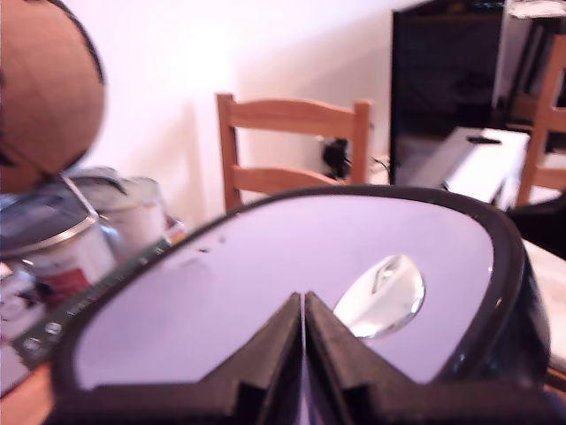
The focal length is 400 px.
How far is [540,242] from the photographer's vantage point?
38.0 cm

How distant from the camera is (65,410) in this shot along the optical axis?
0.055 metres

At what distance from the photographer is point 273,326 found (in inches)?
4.16

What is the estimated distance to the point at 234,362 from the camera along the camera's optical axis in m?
0.087

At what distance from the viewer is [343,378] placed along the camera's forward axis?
80mm

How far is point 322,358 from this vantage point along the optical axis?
0.305ft

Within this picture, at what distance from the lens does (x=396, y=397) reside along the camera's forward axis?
55 millimetres

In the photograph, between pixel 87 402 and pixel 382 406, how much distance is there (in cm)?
4.0

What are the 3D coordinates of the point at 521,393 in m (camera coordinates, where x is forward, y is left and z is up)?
(0.055, -0.032, -0.025)

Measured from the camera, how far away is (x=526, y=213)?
38.0cm

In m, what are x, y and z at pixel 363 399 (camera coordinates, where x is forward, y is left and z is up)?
(0.059, -0.011, -0.028)

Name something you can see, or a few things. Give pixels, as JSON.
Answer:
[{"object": "oval metal button", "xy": [381, 297]}, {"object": "lid", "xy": [220, 292]}, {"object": "black screen", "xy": [442, 88]}]
